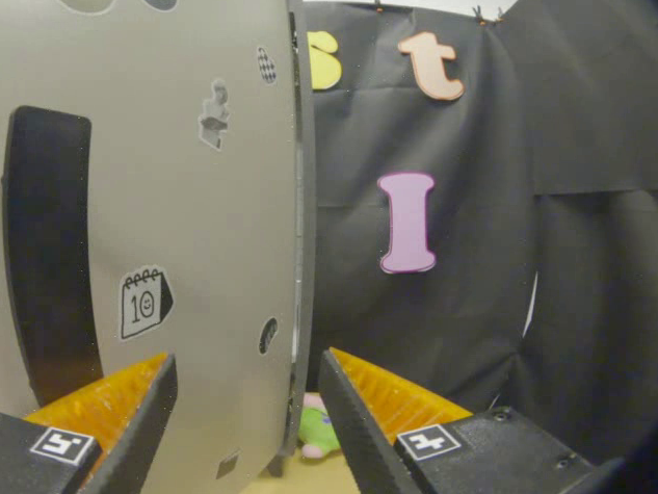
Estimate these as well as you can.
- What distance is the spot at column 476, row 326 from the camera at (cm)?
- roughly 93.8 cm
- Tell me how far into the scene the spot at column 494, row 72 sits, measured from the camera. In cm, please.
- roughly 86.0 cm
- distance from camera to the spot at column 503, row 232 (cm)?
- roughly 90.8 cm
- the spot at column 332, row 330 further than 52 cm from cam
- yes
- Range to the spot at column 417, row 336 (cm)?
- roughly 96.2 cm
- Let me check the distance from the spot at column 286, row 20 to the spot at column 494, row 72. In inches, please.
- roughly 33.7 in
